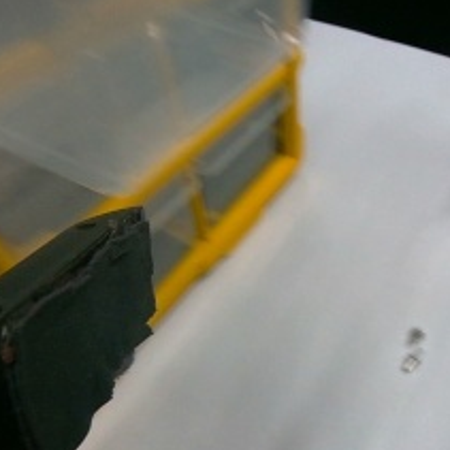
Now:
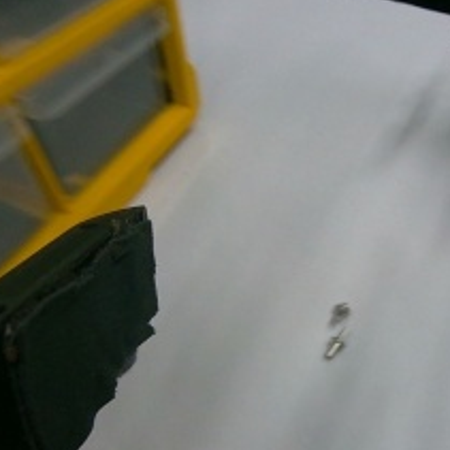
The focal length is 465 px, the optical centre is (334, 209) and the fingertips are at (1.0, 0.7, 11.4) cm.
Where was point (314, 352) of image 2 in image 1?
[393, 366]
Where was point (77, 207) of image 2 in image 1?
[213, 236]
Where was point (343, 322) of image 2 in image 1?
[418, 343]
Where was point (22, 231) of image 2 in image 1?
[178, 254]
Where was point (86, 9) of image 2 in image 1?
[238, 91]
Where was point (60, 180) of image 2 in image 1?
[208, 216]
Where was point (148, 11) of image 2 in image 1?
[277, 90]
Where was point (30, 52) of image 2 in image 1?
[203, 126]
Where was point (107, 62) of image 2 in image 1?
[249, 131]
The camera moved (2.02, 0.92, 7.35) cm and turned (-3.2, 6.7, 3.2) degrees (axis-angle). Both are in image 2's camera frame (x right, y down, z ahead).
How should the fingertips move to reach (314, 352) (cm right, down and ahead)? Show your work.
Same point in image 1: (393, 366)
Lens distortion: small
Corrected for the turn = (393, 366) rotated by (3.2, -6.7, -3.2) degrees = (346, 334)
Parallax in x = 346 - 314 = 32 px
Pixels from centre = 346 - 334 = 12 px
Depth = (focal length * move right - pixels from centre * move ahead) / parallax = (465 * 2.02 - 12 * 7.35) / 32 = (939.3 - 88.2) / 32 = 851.1 / 32 = 26.6 cm
Right of the camera = (x - centre x) * depth / focal length = (314 - 334) * 26.6 / 465 = -1.1 cm
Down from the camera = (y - centre y) * depth / focal length = (352 - 209) * 26.6 / 465 = 8.2 cm
From the fingertips = (right, down, depth) - fingertips = (-1.1, 8.2, 26.6) - (1.0, 0.7, 11.4) = (-2.1, 7.5, 15.2) cm
If I closed now, would that point be between the fingertips? no
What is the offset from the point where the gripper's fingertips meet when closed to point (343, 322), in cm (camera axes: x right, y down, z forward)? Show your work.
Same point in image 1: (418, 343)
Lens distortion: small
Corrected for the turn = (418, 343) rotated by (3.2, -6.7, -3.2) degrees = (368, 310)
Parallax in x = 368 - 343 = 25 px
Pixels from centre = 368 - 334 = 34 px
Depth = (focal length * move right - pixels from centre * move ahead) / parallax = (465 * 2.02 - 34 * 7.35) / 25 = (939.3 - 249.9) / 25 = 689.4 / 25 = 27.6 cm
Right of the camera = (x - centre x) * depth / focal length = (343 - 334) * 27.6 / 465 = 0.5 cm
Down from the camera = (y - centre y) * depth / focal length = (322 - 209) * 27.6 / 465 = 6.7 cm
From the fingertips = (right, down, depth) - fingertips = (0.5, 6.7, 27.6) - (1.0, 0.7, 11.4) = (-0.5, 6.0, 16.2) cm
If I closed now, would that point be between the fingertips? no
